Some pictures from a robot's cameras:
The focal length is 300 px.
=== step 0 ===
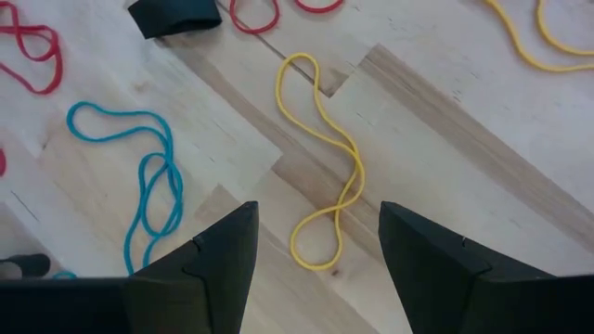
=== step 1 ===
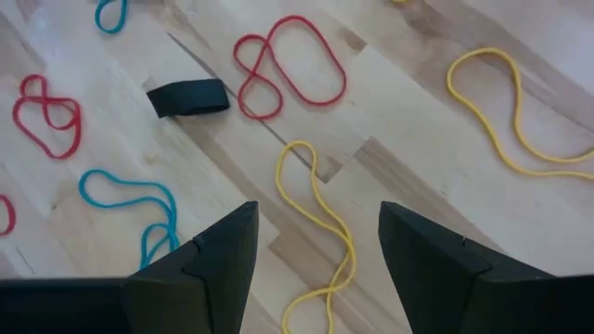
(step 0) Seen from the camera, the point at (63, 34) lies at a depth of 8.6 inches.
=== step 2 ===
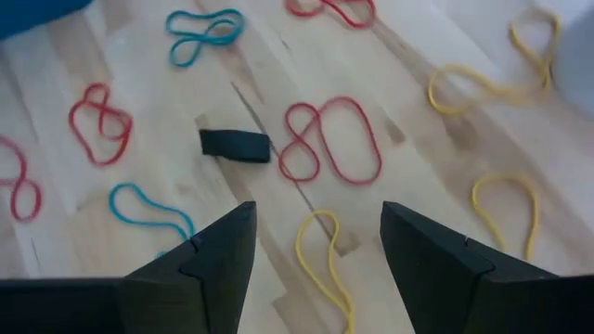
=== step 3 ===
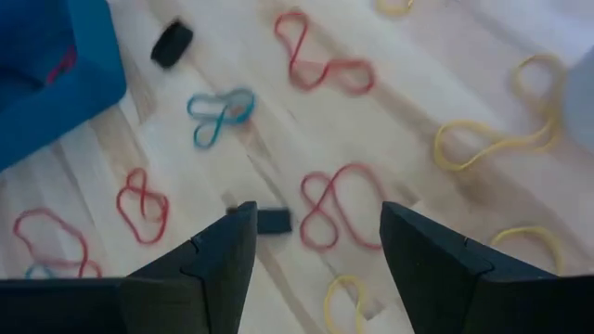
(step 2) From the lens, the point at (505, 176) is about 8.0 inches away.
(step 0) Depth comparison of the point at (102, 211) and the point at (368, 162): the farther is the point at (102, 211).
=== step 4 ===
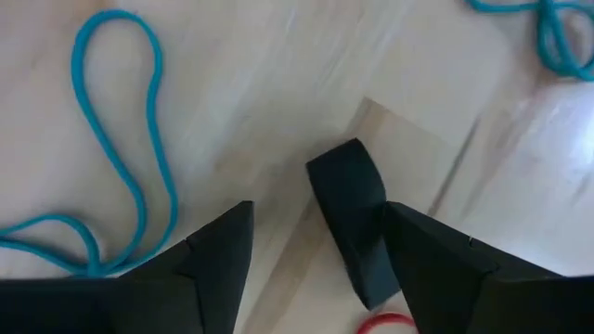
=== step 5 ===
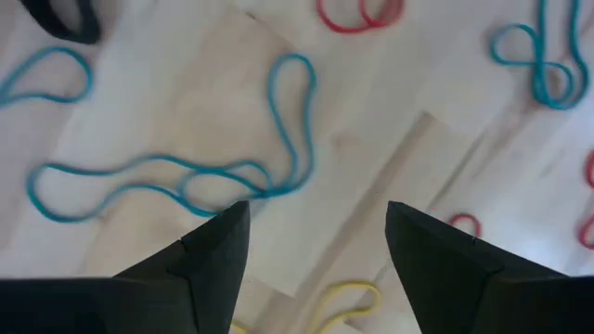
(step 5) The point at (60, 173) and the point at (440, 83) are 9.4 inches apart.
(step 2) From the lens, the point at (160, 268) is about 2.4 inches away.
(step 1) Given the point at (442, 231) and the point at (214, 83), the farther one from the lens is the point at (214, 83).
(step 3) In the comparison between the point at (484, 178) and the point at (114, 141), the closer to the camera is the point at (484, 178).
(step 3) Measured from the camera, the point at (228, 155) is 11.3 inches away.
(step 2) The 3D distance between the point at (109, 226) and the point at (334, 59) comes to 8.9 inches.
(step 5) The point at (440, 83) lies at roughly 7.3 inches from the camera.
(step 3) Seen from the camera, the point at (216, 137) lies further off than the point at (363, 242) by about 2.4 inches.
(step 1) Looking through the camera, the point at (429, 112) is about 7.4 inches away.
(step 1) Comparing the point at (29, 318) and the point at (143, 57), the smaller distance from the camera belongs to the point at (29, 318).
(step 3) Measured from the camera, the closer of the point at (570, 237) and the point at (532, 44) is the point at (570, 237).
